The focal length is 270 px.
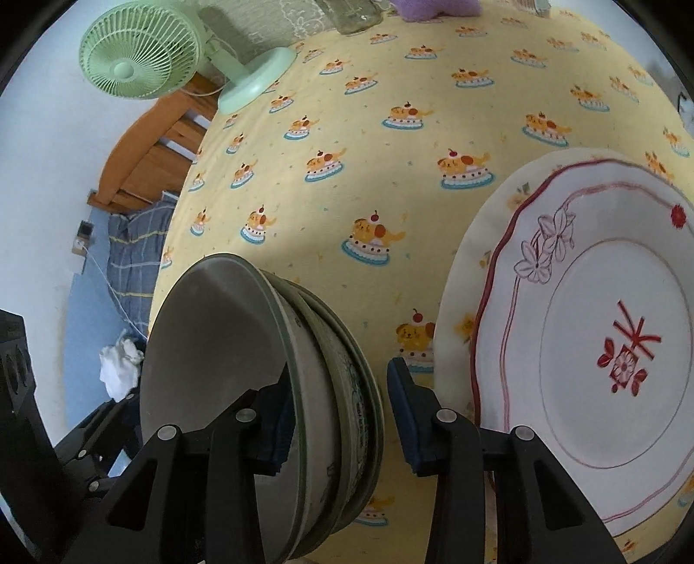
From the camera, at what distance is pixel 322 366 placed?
0.250ft

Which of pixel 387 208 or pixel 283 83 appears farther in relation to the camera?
pixel 283 83

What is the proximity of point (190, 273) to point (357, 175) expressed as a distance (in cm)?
14.3

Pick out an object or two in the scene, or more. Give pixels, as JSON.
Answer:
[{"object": "green fan", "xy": [142, 52]}]

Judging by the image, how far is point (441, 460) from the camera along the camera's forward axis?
6.3 cm

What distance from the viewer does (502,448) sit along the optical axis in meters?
0.06

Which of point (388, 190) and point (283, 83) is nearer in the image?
point (388, 190)

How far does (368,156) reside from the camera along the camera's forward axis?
0.620ft

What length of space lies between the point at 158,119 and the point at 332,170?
2.095 ft

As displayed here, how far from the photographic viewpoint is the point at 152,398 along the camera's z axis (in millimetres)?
112

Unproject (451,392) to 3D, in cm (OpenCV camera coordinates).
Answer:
(4.2, 3.8, 9.6)

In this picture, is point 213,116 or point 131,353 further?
point 131,353

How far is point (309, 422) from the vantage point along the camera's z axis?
0.06m

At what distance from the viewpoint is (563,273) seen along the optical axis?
0.296ft

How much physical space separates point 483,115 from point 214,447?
0.25 metres

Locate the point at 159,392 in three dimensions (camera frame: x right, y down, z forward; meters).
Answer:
(-0.103, 0.053, 0.115)

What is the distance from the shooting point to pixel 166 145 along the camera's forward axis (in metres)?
0.58

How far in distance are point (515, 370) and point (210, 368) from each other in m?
0.15
